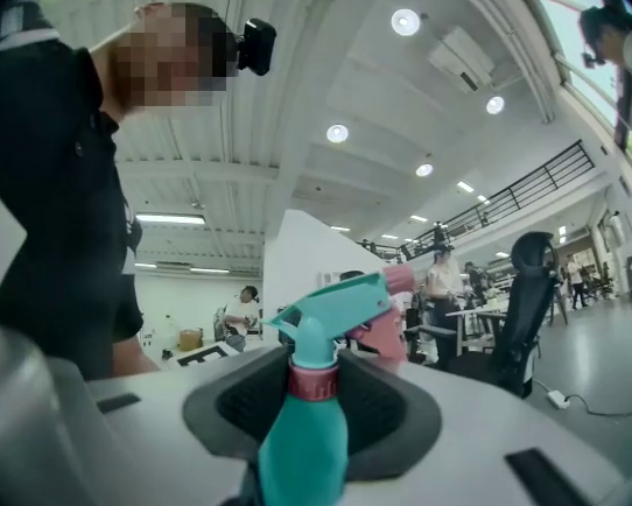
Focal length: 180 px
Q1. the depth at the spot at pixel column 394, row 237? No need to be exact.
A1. 7.2 metres

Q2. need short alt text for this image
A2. Teal and pink spray bottle at a gripper

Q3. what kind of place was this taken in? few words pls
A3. large open-plan office or workshop

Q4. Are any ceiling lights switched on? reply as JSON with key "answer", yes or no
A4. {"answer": "yes"}

